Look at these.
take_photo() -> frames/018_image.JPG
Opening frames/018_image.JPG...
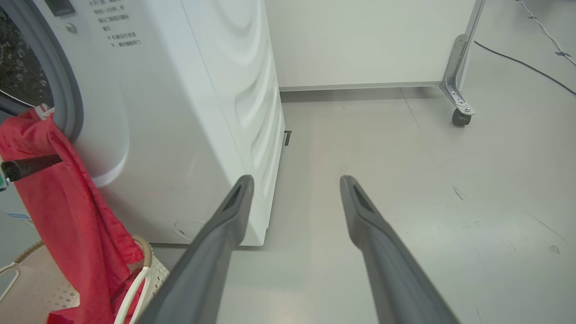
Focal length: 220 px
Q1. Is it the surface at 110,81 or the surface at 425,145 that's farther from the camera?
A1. The surface at 425,145.

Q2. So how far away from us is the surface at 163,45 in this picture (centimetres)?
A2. 18.9 centimetres.

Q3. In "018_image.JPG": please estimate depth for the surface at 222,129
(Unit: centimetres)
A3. 29.4 centimetres.

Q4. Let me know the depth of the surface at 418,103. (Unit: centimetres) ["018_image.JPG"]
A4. 80.5 centimetres.

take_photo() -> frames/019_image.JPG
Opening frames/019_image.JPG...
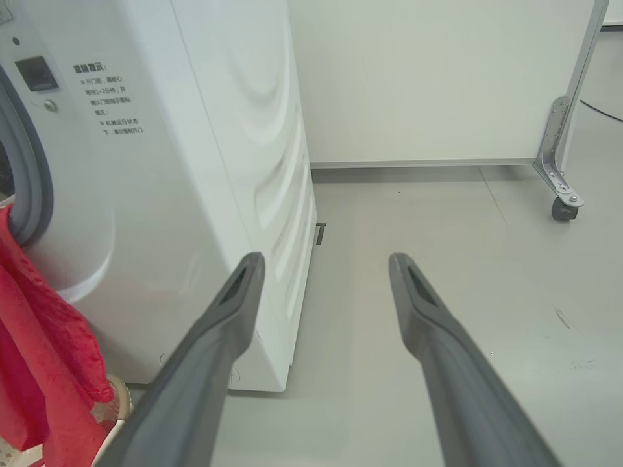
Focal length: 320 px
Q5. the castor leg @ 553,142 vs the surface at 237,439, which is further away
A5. The castor leg @ 553,142.

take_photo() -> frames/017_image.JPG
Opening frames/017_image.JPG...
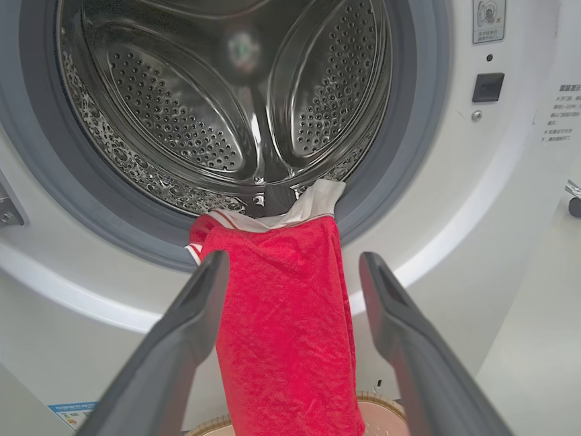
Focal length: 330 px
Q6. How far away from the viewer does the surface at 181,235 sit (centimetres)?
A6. 32.3 centimetres.

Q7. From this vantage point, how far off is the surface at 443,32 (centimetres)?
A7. 21.9 centimetres.

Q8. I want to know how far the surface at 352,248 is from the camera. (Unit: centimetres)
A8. 31.9 centimetres.

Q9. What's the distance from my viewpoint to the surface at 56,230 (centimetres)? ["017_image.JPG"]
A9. 28.8 centimetres.

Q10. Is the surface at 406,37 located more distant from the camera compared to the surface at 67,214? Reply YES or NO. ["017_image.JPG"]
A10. NO.

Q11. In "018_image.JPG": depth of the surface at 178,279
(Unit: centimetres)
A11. 6.1 centimetres.

